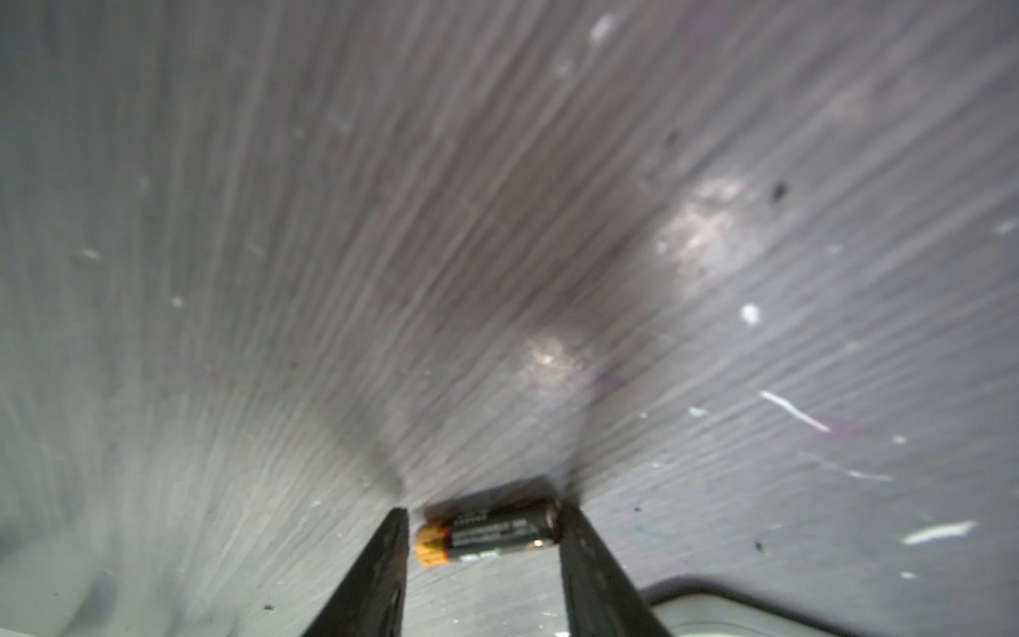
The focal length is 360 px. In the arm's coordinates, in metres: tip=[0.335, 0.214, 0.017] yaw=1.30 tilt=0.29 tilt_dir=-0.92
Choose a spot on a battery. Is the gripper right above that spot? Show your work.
Battery: pixel (484, 532)
Spot straight below the gripper: (481, 526)
Offset right in the image ≈ 0.001 m
Offset up in the image ≈ -0.002 m
Image right, in the arm's axes = (cos(yaw), sin(yaw)) = (cos(1.30), sin(1.30)) = (0.267, 0.964)
Image up, in the arm's axes = (-sin(yaw), cos(yaw)) = (-0.964, 0.267)
Move = offset right * image right + offset up * image up = 0.001 * (0.267, 0.964) + (-0.002) * (-0.964, 0.267) = (0.002, 0.000) m
Goal = tip + move = (0.335, 0.214) + (0.002, 0.000) = (0.337, 0.214) m
Length of the move = sqrt(0.002^2 + 0.000^2) = 0.002 m
Lined up (within 0.02 m)? 0.002 < 0.02, so yes
